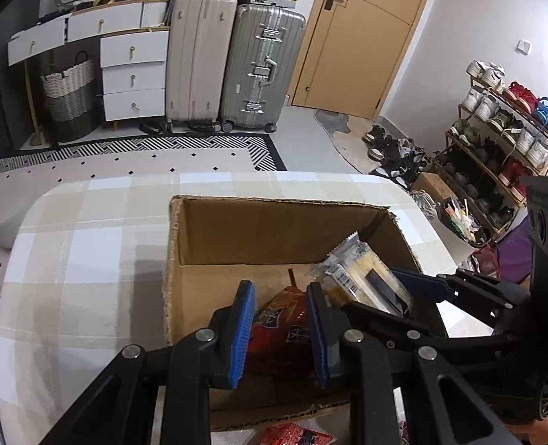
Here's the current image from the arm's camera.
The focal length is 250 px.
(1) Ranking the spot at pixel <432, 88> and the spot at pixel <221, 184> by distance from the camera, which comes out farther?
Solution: The spot at pixel <432, 88>.
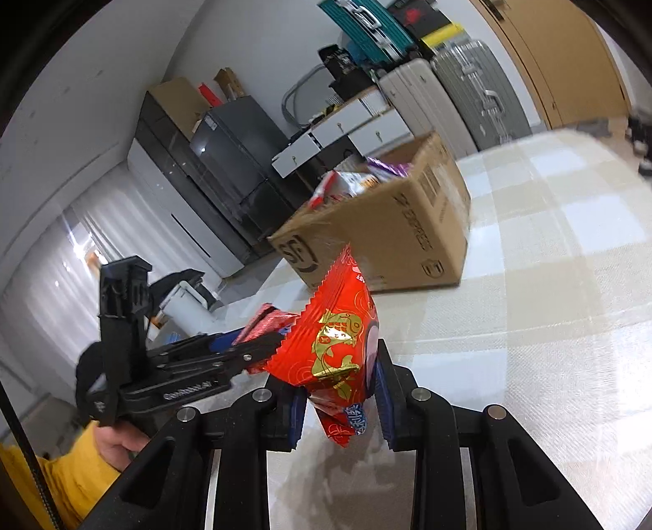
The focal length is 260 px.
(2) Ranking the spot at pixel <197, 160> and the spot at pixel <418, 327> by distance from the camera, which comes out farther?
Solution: The spot at pixel <197, 160>.
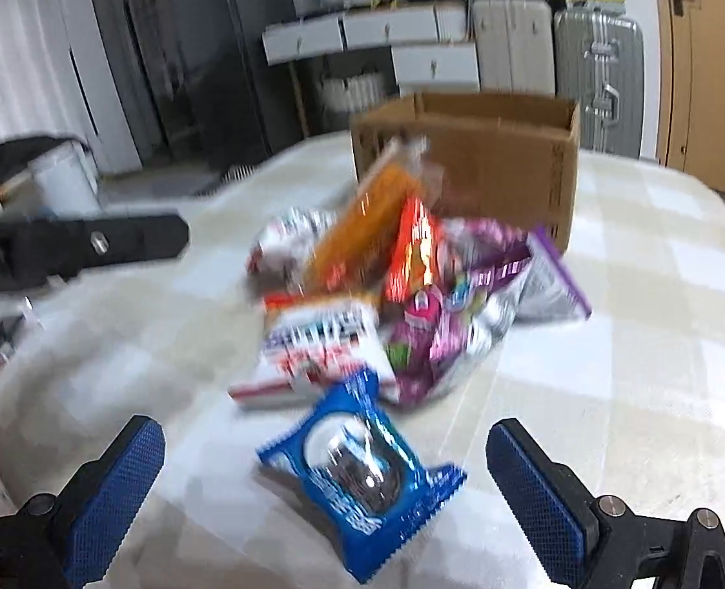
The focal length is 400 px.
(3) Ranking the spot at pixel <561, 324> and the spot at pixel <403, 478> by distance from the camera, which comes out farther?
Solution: The spot at pixel <561, 324>.
